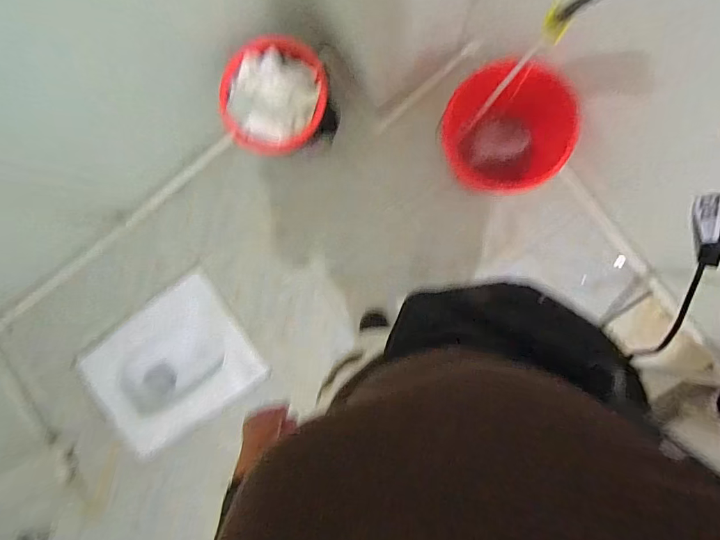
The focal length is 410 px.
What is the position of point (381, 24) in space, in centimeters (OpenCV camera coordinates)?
(5.7, -66.2, 109.2)

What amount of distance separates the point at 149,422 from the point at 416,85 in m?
1.46

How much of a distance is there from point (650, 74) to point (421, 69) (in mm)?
559

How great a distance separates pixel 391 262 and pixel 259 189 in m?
0.49

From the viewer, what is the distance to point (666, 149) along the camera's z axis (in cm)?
99.7

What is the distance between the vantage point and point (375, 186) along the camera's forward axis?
1304 millimetres

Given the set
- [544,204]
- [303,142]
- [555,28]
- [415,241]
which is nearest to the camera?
[555,28]

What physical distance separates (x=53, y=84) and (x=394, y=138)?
0.89 meters

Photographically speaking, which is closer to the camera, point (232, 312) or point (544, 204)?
point (544, 204)

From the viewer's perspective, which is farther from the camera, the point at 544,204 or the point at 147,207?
the point at 147,207

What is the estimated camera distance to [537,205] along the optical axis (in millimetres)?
1198

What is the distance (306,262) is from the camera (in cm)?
133.8

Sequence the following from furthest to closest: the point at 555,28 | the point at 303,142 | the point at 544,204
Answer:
the point at 544,204
the point at 303,142
the point at 555,28

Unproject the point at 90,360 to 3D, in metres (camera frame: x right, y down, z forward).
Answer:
(-0.989, 0.331, 1.488)

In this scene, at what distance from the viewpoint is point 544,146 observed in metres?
1.11

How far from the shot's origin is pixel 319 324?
4.418 feet

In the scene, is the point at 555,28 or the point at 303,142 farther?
the point at 303,142

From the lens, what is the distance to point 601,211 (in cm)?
114.7

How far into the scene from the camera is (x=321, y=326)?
1.35 meters

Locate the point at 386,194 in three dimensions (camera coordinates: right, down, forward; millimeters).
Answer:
(84, -244, 1309)

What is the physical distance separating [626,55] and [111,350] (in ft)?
5.91

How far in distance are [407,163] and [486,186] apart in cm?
25.7

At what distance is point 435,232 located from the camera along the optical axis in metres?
1.30
